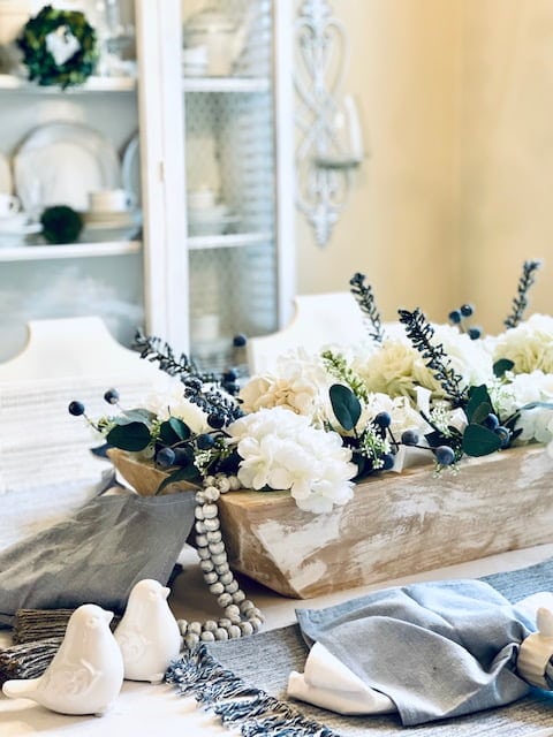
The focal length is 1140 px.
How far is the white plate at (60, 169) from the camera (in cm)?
306.6
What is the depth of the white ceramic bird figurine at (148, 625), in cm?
111.6
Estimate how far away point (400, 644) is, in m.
1.10
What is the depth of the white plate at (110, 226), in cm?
303.7
